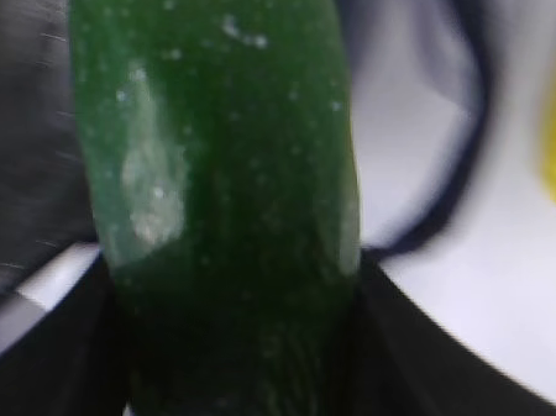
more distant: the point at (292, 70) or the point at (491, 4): the point at (491, 4)
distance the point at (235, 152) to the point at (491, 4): 8 inches
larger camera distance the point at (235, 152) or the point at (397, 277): the point at (397, 277)
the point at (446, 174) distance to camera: 11 inches
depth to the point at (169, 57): 3 inches
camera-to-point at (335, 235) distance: 3 inches
